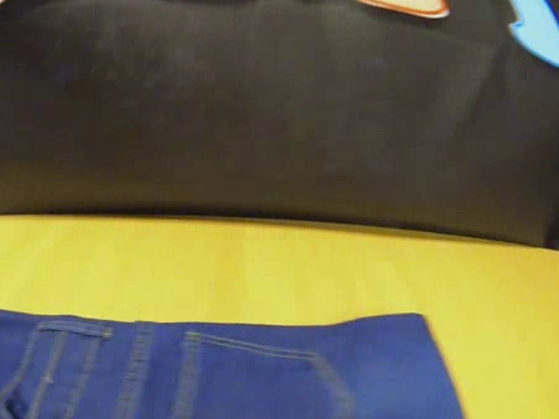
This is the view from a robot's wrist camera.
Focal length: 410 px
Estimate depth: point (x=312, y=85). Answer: Around 0.502 metres.
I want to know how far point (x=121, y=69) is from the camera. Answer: Its depth is about 0.469 metres.
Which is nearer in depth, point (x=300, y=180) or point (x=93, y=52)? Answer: Point (x=93, y=52) is closest.
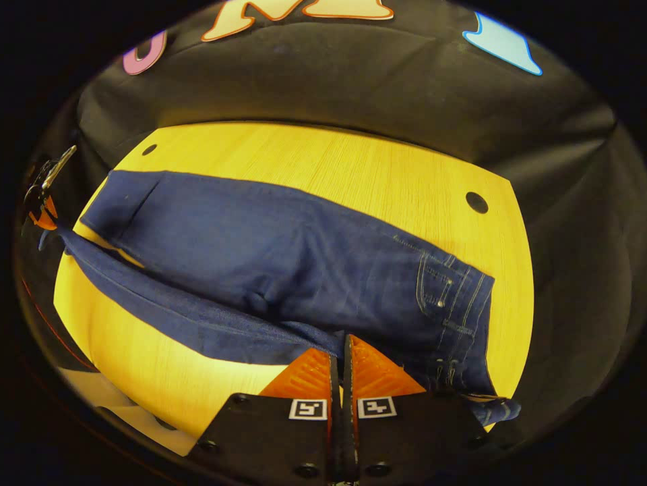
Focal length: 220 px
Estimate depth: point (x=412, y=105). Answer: Around 0.292 metres.
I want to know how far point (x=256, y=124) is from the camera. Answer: Its depth is about 0.419 metres.
